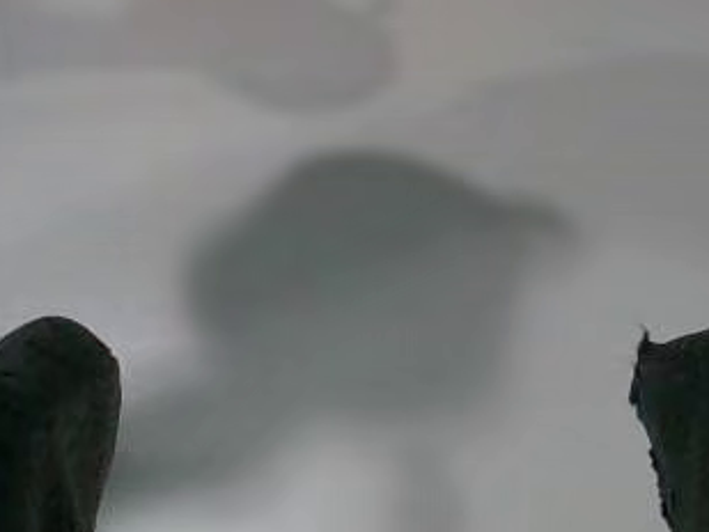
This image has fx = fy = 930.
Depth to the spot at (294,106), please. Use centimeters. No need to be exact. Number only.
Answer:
32
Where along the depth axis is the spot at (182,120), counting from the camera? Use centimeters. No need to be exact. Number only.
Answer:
31
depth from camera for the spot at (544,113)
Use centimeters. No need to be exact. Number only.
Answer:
34
